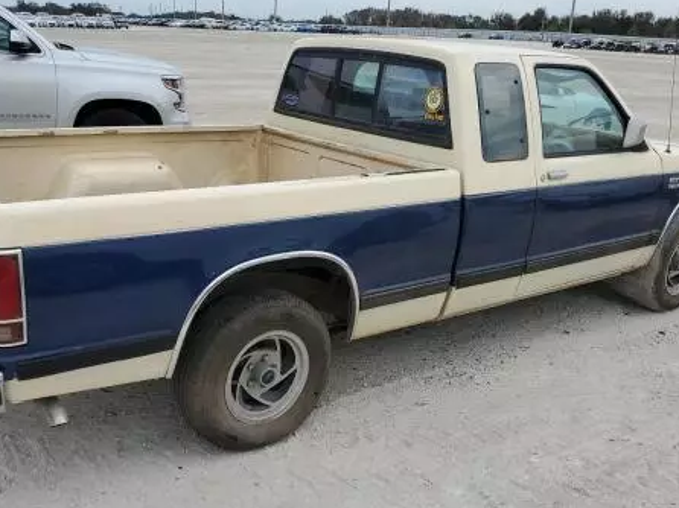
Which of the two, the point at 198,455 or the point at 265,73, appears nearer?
the point at 198,455

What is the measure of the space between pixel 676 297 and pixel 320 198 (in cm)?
335

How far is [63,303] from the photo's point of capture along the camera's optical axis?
9.27 ft

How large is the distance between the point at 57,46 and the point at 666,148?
5630 mm

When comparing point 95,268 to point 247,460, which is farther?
point 247,460

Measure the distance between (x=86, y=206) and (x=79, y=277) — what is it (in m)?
0.25

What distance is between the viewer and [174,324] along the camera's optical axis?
313cm

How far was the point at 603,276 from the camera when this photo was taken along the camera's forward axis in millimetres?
5129

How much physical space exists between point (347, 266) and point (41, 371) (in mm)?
1375

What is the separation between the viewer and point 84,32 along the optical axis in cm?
5118

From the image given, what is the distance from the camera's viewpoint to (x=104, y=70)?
7.59 metres

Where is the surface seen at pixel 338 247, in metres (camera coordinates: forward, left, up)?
(3.56, 0.00, 0.03)

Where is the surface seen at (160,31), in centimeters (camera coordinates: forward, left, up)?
(7148, 1564, 1950)

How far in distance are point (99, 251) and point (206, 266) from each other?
44cm

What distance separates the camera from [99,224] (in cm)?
284

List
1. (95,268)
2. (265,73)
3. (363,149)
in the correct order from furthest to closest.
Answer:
(265,73) > (363,149) > (95,268)

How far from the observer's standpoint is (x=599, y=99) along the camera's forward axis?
16.2 ft

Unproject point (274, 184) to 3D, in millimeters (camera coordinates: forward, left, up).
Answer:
(3368, 265, 284)

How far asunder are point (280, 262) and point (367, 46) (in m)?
1.75

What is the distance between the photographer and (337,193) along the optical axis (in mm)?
3499

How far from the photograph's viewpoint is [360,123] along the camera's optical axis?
4.63 meters

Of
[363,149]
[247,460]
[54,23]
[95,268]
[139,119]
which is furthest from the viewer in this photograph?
[54,23]

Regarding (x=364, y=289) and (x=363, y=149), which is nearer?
(x=364, y=289)
